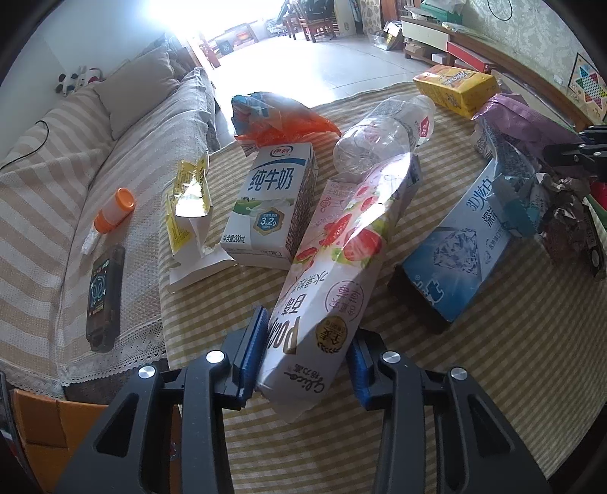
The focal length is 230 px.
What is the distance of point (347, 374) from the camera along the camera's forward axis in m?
0.14

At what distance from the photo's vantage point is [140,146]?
23.46 inches

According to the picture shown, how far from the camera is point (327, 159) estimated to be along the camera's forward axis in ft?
0.75

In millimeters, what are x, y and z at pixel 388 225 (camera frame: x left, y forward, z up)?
(-40, 107, 15)

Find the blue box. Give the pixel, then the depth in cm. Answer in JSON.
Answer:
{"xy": [455, 262], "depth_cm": 12.0}

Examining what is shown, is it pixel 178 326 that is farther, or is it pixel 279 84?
pixel 279 84

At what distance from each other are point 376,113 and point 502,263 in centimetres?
16.5

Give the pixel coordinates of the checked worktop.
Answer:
(493, 361)

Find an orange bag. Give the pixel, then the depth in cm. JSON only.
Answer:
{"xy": [281, 118], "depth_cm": 19.1}

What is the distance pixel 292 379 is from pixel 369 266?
0.184 ft

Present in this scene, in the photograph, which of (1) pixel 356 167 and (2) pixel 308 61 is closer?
(1) pixel 356 167

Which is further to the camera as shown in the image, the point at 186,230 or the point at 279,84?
the point at 279,84

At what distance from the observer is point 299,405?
3.19 inches

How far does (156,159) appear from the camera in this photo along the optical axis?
48.2 centimetres

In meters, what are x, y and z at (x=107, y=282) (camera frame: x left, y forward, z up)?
(0.337, 0.293, -0.046)

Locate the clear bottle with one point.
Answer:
(383, 133)

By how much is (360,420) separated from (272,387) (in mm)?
90

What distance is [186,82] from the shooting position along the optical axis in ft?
2.90

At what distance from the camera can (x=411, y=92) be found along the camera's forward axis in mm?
264

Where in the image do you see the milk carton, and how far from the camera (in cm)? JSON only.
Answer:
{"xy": [269, 205], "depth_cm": 17.0}

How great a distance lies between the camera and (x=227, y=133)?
3.865ft

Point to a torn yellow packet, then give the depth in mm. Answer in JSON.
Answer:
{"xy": [190, 205], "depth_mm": 183}

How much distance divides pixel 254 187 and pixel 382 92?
264 millimetres
